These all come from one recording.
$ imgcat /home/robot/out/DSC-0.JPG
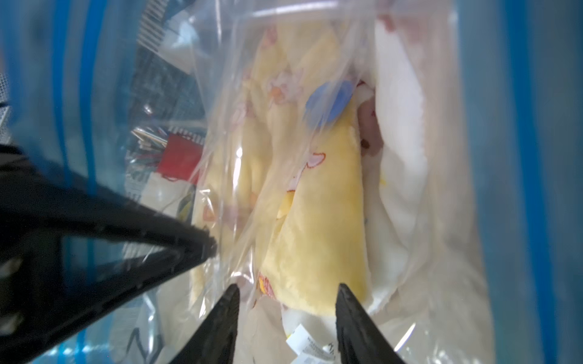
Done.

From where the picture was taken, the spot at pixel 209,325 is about 0.068 meters away.
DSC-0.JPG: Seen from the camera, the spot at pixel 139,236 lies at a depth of 0.093 meters.
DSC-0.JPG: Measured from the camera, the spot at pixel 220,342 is 0.068 meters away.
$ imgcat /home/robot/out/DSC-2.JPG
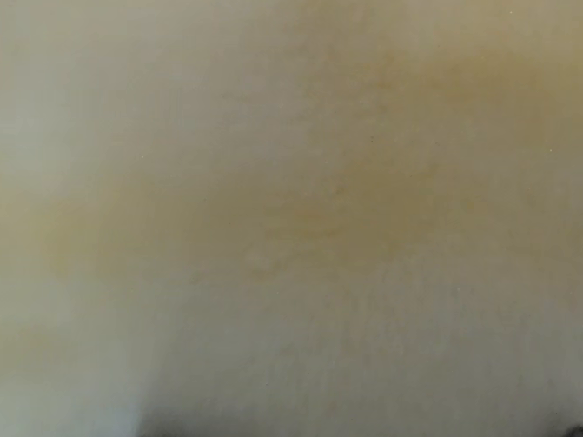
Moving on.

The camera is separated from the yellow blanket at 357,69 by 0.092 meters.
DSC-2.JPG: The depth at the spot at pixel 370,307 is 0.092 meters.
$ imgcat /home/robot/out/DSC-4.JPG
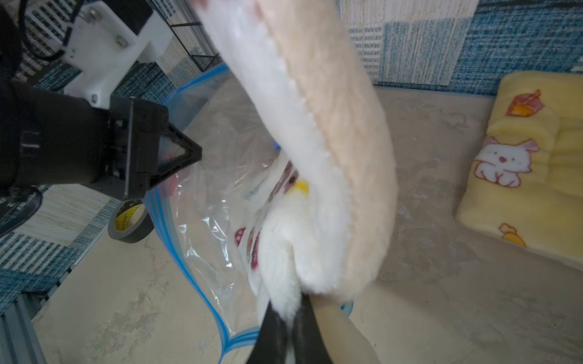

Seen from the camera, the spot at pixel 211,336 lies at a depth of 0.300 meters.
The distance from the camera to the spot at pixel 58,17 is 0.395 meters.
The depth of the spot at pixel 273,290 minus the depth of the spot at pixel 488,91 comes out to -0.302 meters.
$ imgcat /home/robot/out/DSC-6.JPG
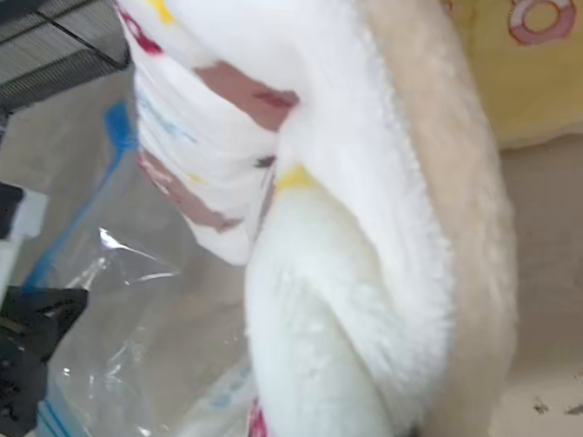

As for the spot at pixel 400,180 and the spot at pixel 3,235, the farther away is the spot at pixel 3,235.
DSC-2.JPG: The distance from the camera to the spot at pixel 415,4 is 0.090 meters.
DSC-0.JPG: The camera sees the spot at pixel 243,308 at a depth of 0.255 meters.
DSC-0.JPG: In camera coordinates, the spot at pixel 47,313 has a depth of 0.082 meters.
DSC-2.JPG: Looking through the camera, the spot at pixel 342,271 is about 0.093 meters away.
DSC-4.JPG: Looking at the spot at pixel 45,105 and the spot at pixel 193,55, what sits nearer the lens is the spot at pixel 45,105.
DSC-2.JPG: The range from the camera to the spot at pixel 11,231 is 0.103 meters.
